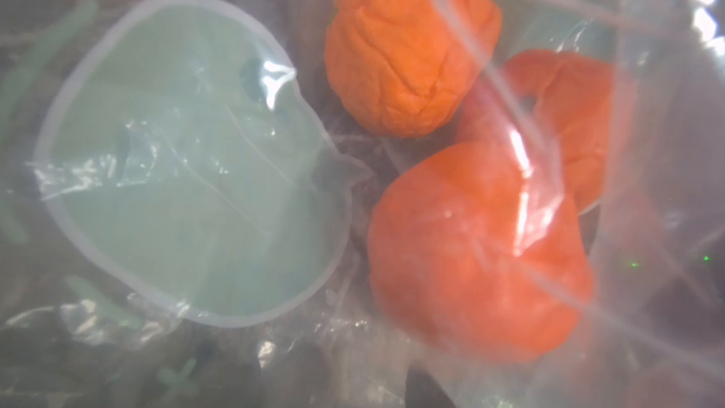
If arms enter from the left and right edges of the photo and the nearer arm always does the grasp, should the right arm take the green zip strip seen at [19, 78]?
no
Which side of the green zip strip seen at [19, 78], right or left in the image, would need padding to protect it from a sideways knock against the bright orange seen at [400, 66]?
right
